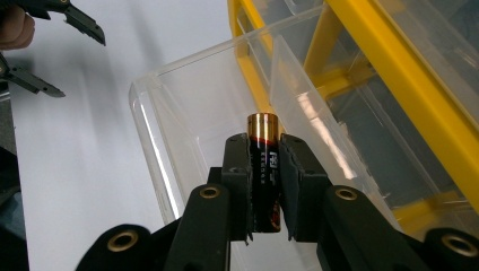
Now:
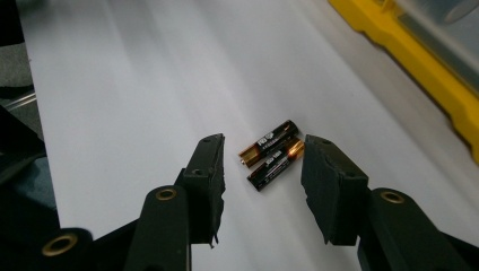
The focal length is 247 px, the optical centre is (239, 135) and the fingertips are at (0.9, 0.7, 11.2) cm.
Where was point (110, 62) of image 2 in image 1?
[81, 134]
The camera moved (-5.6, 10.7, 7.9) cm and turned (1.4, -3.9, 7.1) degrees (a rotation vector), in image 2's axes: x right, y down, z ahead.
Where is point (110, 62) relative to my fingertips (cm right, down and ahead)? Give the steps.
In image 1: (81, 134)
Lens distortion: small
With the camera's turn undone = (81, 134) rotated by (-1.4, 3.9, -7.1) degrees = (105, 158)
Parallax in y = 158 - 62 = 96 px
Pixels from centre = 158 - 135 = 23 px
Depth = (focal length * move down - pixels from centre * move ahead) / parallax = (247 * 10.7 - 23 * 7.9) / 96 = (2642.9 - 181.7) / 96 = 2461.2 / 96 = 25.6 cm
Right of the camera = (x - centre x) * depth / focal length = (110 - 239) * 25.6 / 247 = -13.4 cm
Down from the camera = (y - centre y) * depth / focal length = (62 - 135) * 25.6 / 247 = -7.6 cm
Offset = (right, down, depth) - fingertips = (-13.4, -7.6, 25.6) - (0.9, 0.7, 11.2) = (-14.3, -8.3, 14.4) cm
Would the fingertips close on that exact spot? no
